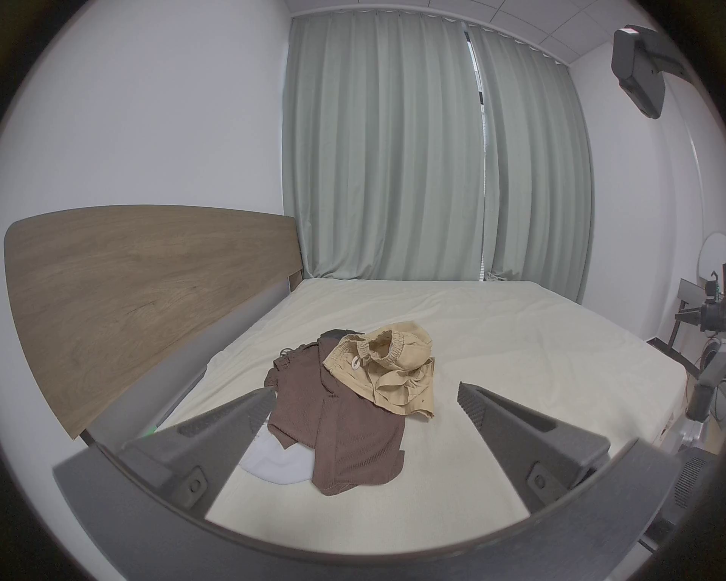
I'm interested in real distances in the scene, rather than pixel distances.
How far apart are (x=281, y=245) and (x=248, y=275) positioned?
15.90 inches

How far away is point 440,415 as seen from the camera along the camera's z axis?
1.214 feet

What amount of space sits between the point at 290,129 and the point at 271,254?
3.235 ft

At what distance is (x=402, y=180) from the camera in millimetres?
1248

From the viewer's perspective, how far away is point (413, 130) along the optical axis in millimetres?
1144

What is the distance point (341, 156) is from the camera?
4.000 feet

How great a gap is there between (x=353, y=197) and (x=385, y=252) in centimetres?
47.1

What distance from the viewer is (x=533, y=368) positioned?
0.455 metres

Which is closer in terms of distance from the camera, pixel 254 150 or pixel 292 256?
pixel 254 150

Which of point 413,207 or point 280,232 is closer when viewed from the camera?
point 280,232

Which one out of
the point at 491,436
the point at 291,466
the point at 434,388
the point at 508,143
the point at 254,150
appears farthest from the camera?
the point at 508,143

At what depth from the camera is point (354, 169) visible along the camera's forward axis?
1254mm

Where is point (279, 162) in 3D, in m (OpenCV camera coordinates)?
(-0.599, -0.919, 1.192)

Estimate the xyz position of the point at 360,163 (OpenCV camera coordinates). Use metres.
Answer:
(-0.015, -0.908, 1.248)

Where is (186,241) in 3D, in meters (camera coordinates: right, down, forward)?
(-0.528, -0.147, 0.455)

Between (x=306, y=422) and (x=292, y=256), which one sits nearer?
(x=306, y=422)

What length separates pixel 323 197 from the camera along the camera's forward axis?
1.315m

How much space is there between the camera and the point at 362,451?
272 mm

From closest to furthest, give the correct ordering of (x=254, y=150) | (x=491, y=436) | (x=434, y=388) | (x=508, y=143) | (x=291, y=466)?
(x=491, y=436) < (x=291, y=466) < (x=434, y=388) < (x=254, y=150) < (x=508, y=143)

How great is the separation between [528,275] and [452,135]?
1359mm

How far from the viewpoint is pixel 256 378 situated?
0.453 m

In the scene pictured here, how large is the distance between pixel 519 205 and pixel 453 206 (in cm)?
58.4

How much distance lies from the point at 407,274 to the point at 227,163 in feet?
4.411
